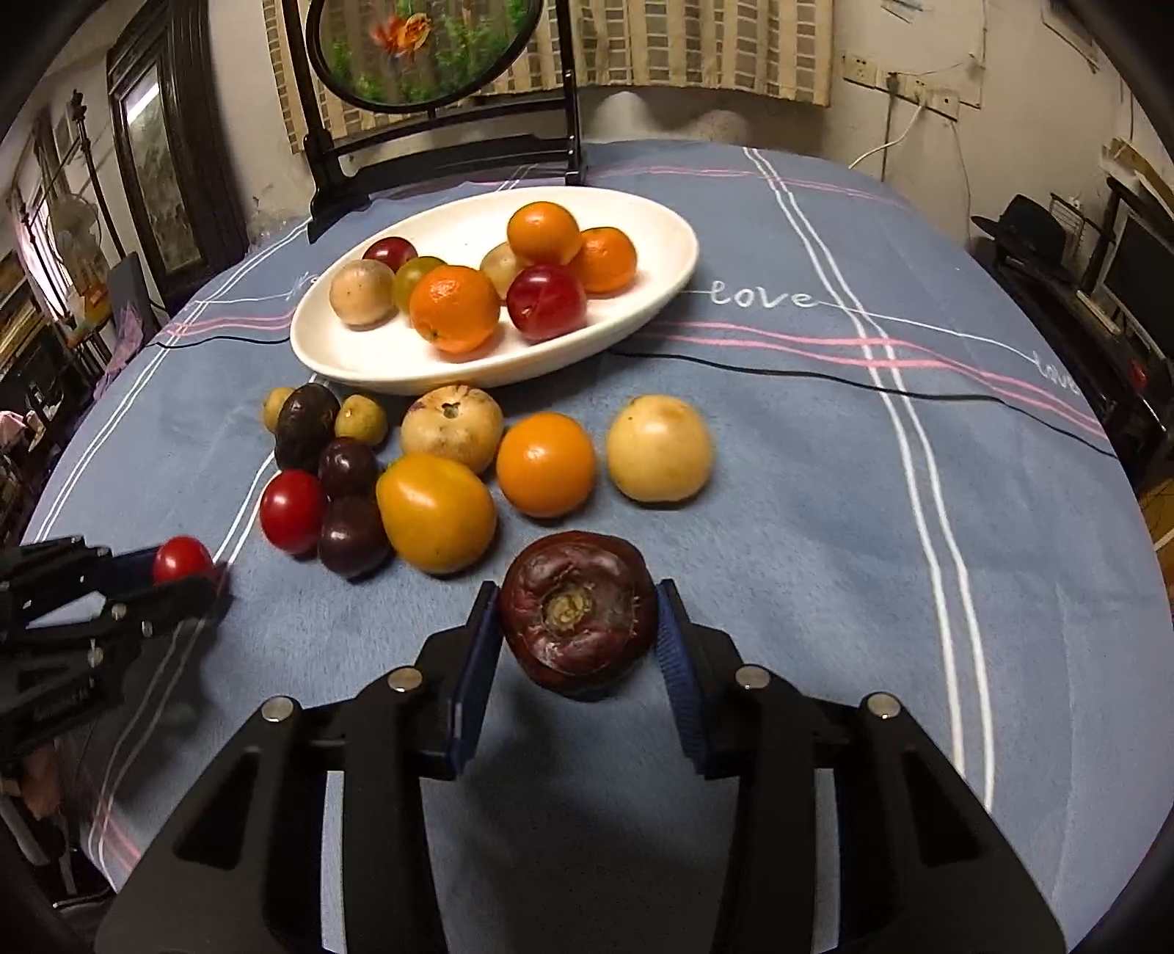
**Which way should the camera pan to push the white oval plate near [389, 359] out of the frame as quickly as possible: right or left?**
Right.

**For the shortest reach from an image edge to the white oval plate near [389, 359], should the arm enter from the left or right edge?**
Left.

